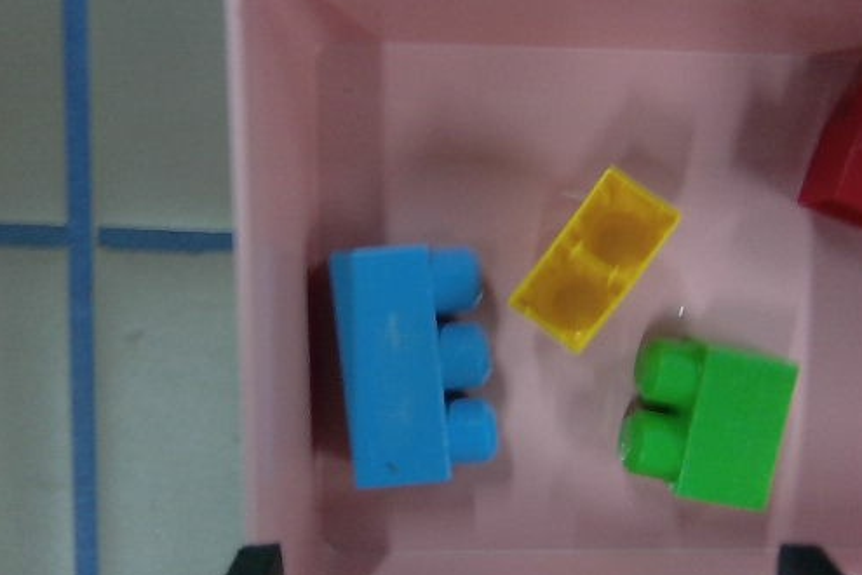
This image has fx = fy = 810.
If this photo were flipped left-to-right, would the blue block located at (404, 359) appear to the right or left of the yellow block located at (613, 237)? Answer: right
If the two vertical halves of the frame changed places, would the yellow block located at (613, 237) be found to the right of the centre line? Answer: no
